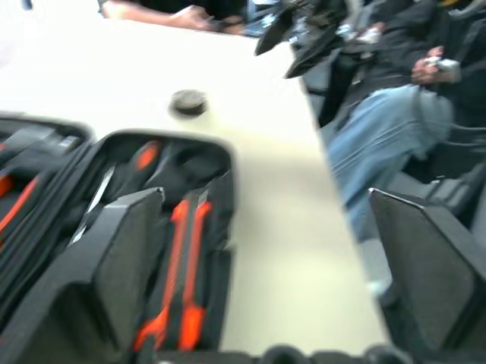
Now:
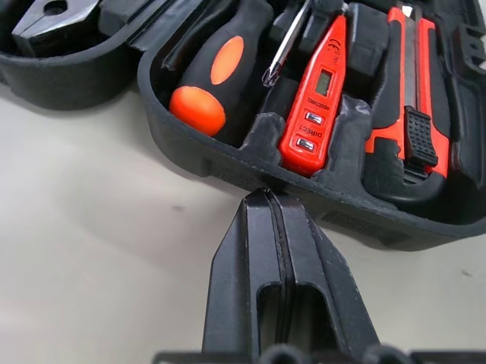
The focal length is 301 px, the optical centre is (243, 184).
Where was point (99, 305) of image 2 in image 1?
out of view
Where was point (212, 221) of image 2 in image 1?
out of view
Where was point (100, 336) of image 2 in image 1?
out of view
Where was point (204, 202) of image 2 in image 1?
out of view
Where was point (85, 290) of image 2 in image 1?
out of view
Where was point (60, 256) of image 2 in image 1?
out of view
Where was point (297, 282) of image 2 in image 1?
out of view
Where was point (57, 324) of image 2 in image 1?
out of view
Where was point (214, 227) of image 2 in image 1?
out of view
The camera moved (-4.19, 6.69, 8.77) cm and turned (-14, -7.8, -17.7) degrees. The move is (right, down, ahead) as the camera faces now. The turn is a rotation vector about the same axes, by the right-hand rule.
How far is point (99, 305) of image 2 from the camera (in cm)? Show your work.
Same point in image 1: out of view, so can't triangulate
Depth by eye ~ 8.8 cm
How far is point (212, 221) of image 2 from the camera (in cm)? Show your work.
Same point in image 1: out of view, so can't triangulate
Depth by eye ~ 10.5 cm
